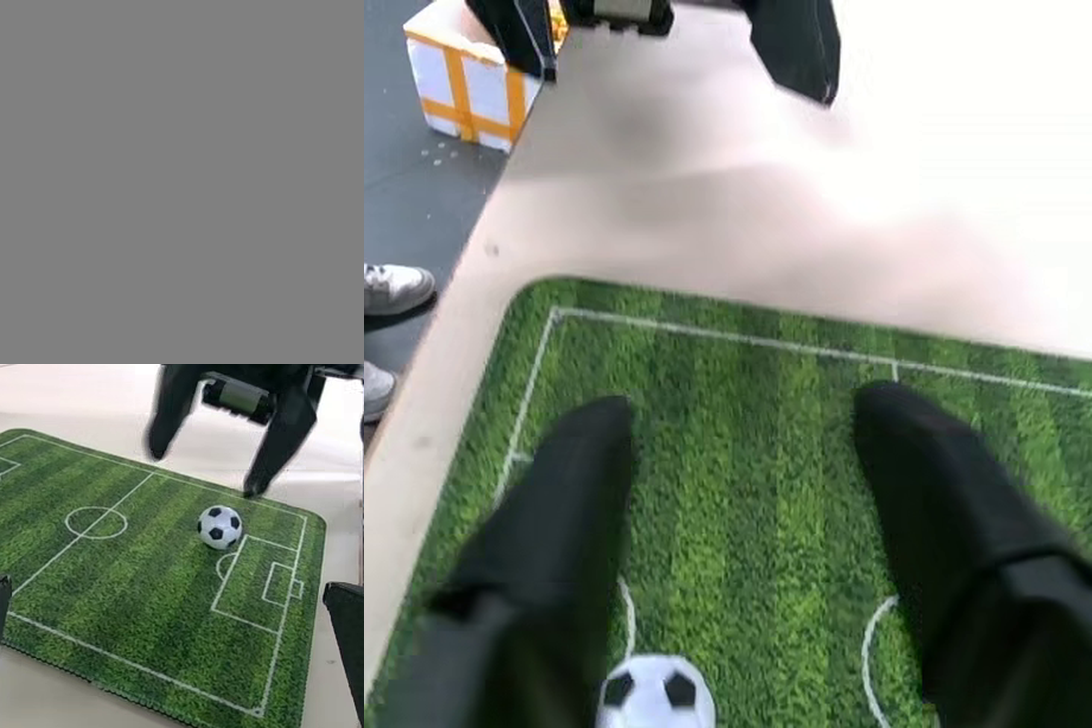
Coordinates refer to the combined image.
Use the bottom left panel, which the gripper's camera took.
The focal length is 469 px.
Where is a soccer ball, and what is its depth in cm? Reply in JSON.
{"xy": [219, 527], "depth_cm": 25.1}
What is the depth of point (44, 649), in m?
0.177
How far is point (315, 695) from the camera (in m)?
0.179
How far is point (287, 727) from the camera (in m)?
0.161
